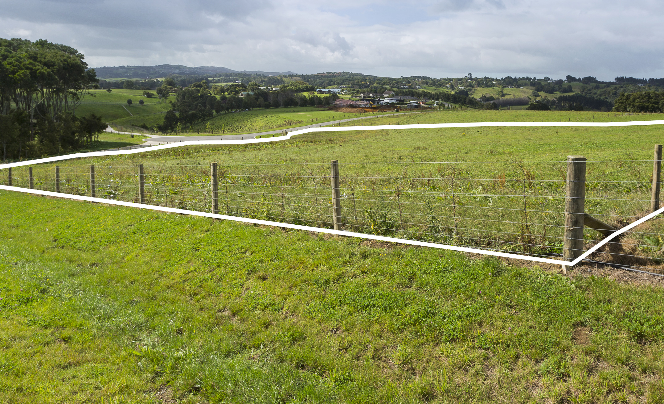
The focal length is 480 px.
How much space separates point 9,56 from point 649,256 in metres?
77.8

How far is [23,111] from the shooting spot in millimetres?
60915

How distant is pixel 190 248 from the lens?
8704 millimetres

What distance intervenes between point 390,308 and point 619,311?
7.90 feet

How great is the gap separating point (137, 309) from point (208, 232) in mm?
3077

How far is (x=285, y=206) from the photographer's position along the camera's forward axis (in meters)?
10.4

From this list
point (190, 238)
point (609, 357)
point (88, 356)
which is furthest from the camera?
point (190, 238)

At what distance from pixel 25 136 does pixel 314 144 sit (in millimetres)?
38476

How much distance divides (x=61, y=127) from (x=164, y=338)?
198 feet

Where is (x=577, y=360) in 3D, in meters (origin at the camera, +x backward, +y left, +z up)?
(-4.33, -2.26, -1.45)

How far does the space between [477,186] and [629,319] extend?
26.0ft

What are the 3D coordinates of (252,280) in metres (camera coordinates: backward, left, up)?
(-7.04, 1.17, -1.15)

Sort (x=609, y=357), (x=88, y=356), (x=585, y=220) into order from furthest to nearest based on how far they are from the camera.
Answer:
(x=585, y=220) → (x=88, y=356) → (x=609, y=357)

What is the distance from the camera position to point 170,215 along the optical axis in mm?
11437

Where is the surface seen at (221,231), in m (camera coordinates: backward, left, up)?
(-9.31, 2.14, -0.57)

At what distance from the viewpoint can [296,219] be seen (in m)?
9.55

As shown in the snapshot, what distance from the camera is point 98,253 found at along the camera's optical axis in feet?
31.1

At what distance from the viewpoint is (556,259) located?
20.0ft

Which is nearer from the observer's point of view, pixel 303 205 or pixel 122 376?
pixel 122 376

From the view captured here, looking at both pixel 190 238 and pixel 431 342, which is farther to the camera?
pixel 190 238

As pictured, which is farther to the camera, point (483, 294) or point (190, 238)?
point (190, 238)

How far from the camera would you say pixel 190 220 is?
413 inches

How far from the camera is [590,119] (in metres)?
45.2
